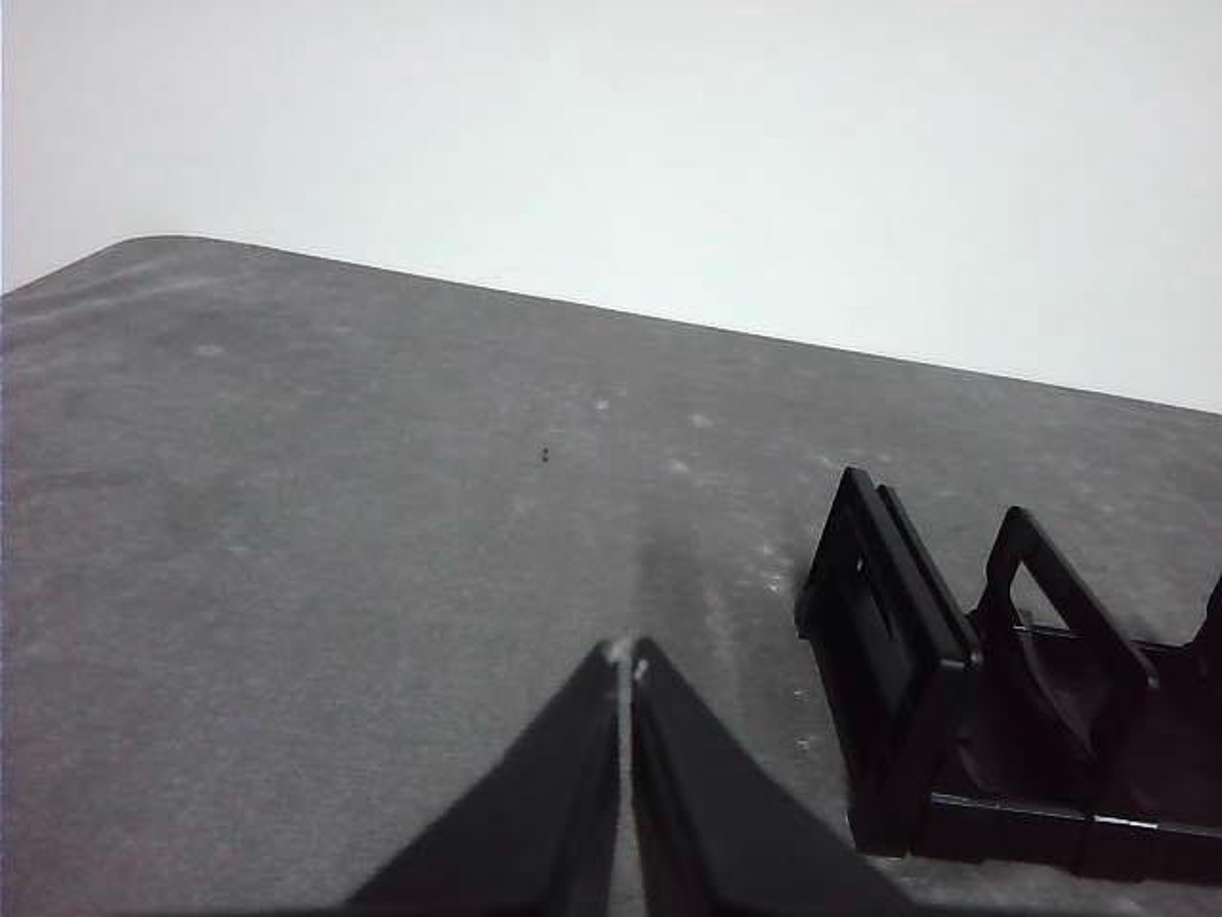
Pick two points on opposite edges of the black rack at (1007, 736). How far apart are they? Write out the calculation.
True span ~ 12.3 cm
Edges: (997, 856), (1032, 516)
Span in the image = sqrt((1032 - 997)**2 + (856 - 516)**2) = 342 px
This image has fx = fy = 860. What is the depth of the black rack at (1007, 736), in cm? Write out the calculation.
Distance = focal length * true span / span in the image = 860 * 12.3 / 342 = 30.9 cm
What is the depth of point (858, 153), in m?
0.657
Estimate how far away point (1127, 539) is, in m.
0.506
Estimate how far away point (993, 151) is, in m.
0.654
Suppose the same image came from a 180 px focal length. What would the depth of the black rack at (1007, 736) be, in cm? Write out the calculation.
Distance = focal length * true span / span in the image = 180 * 12.3 / 342 = 6.5 cm
